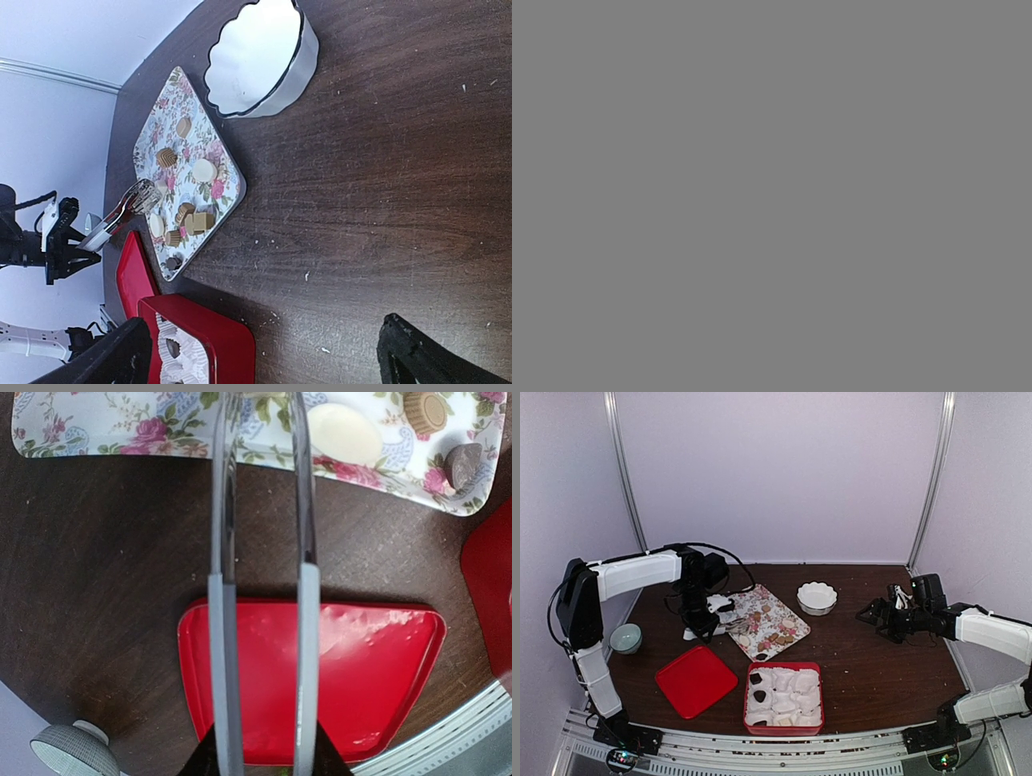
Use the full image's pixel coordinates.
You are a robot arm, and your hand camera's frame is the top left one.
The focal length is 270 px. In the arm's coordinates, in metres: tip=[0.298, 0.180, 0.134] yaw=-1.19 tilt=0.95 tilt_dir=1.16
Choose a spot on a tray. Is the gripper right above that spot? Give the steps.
Tray: at (172, 100)
Where the gripper would land: (381, 286)
Error right in the image ~ -0.314 m
Error up in the image ~ 0.276 m
Image right, in the arm's axes = (cos(yaw), sin(yaw)) = (cos(-1.19), sin(-1.19)) = (0.372, -0.928)
Image up, in the arm's axes = (-sin(yaw), cos(yaw)) = (0.928, 0.372)
Move = error right * image right + error up * image up = -0.314 * (0.372, -0.928) + 0.276 * (0.928, 0.372) = (0.139, 0.394) m
Goal = tip + move = (0.298, 0.180) + (0.139, 0.394) = (0.437, 0.574) m
Length of the move = sqrt(0.139**2 + 0.394**2) = 0.418 m
Lined up (within 0.02 m)? 0.418 >= 0.02, so no
